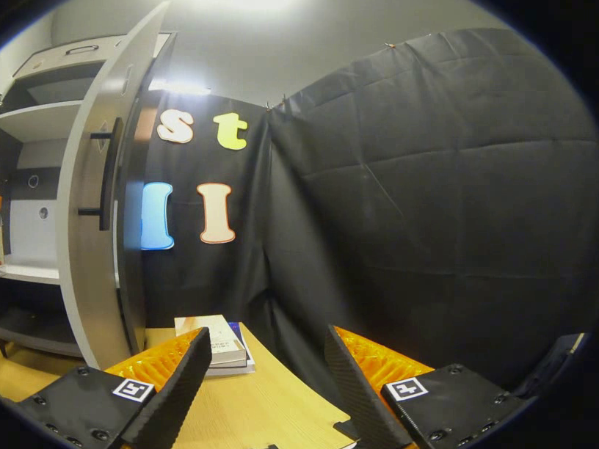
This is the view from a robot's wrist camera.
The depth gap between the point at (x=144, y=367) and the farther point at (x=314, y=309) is 87.2 centimeters.
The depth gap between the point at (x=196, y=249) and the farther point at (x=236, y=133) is 18.5 centimeters.
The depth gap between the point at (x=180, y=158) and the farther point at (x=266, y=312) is 22.6 centimeters.
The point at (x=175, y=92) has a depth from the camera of 91.2 centimeters.
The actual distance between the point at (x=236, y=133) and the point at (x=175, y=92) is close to 44.4 centimeters.
